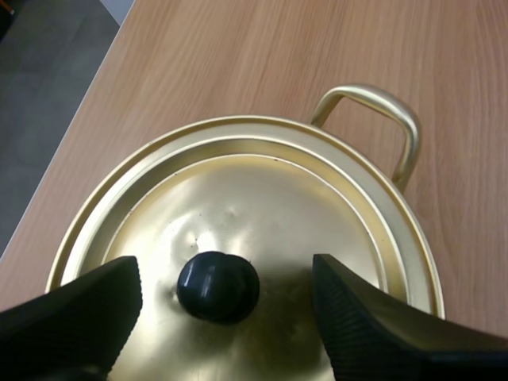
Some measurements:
<question>the knob broader than 0.66 inches
Answer in JSON.</question>
<answer>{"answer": true}</answer>
<question>Guess how far the knob is from the lens. (in inches) Round it. Answer in JSON.</question>
<answer>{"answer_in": 4}</answer>
